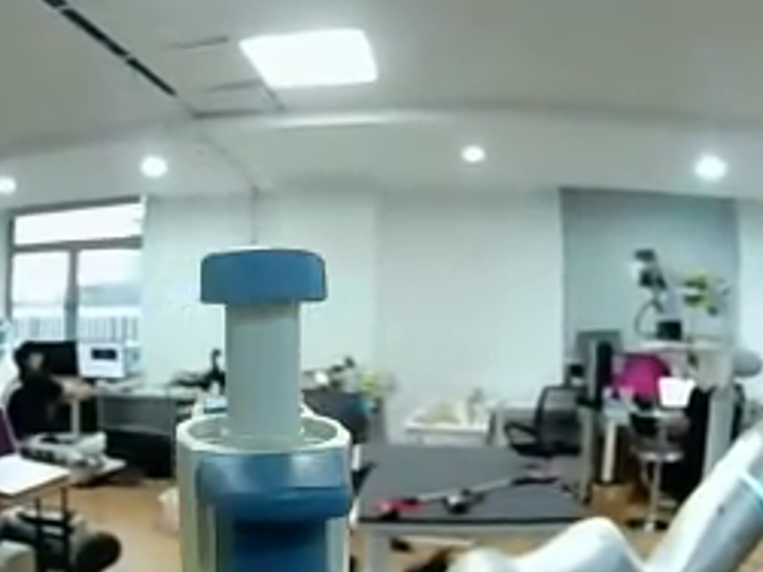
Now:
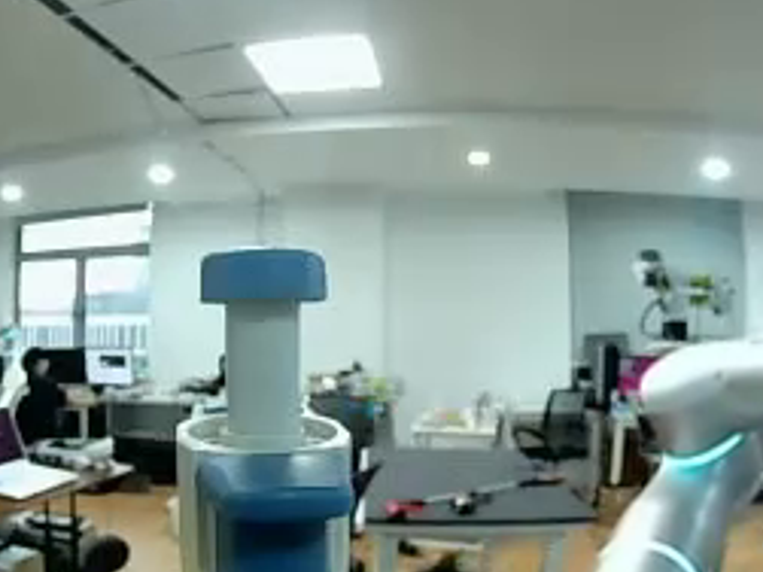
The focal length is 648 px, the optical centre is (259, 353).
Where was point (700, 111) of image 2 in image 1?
[696, 112]
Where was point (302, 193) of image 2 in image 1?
[296, 187]
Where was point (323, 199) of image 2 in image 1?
[317, 194]
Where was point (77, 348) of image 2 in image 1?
[69, 341]
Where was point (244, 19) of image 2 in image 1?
[240, 14]
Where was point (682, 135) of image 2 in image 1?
[678, 135]
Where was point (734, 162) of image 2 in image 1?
[729, 162]
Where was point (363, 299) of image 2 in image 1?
[355, 294]
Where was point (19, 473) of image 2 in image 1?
[11, 468]
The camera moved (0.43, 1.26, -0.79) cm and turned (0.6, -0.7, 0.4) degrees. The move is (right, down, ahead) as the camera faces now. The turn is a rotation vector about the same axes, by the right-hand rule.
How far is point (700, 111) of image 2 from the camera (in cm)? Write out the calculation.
Same point in image 1: (696, 112)
Lens distortion: too large to triangulate
Depth by eye ≈ 301.6 cm
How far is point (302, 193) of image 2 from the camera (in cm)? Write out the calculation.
Same point in image 1: (296, 187)
Lens distortion: small
Corrected for the turn = (296, 187) rotated by (-0.6, 0.7, -0.4) degrees = (303, 194)
Shift in x = 303 - 302 = 1 px, too small to triangulate
Depth by eye ≈ 536.5 cm
